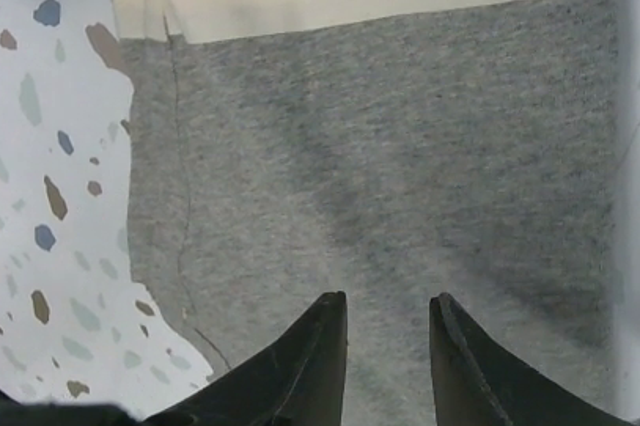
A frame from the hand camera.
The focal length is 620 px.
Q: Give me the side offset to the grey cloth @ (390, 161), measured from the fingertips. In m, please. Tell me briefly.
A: Should be 0.001 meters to the right.
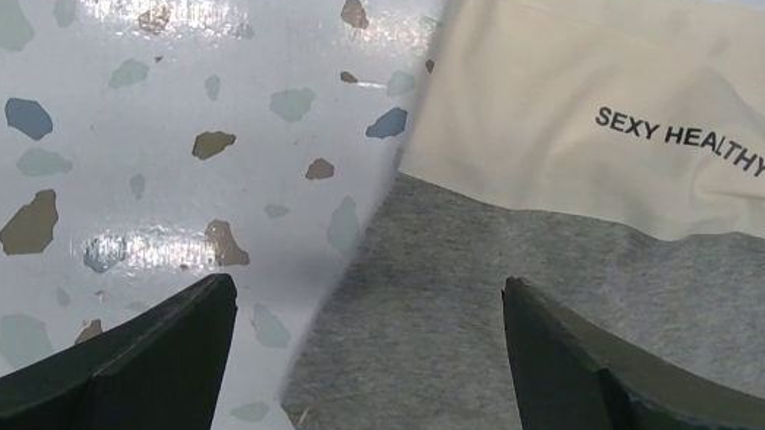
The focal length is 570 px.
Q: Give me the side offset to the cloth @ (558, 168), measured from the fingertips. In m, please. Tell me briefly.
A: Should be 0.068 meters to the right.
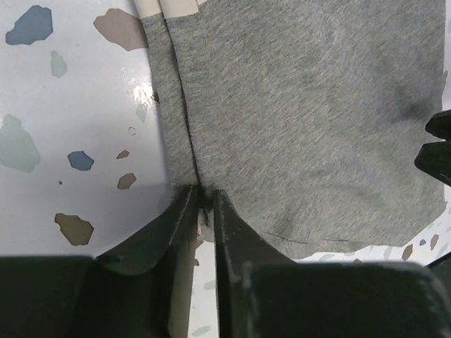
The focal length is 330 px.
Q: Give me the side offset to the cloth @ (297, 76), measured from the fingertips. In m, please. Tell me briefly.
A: Should be 0.045 meters to the right.
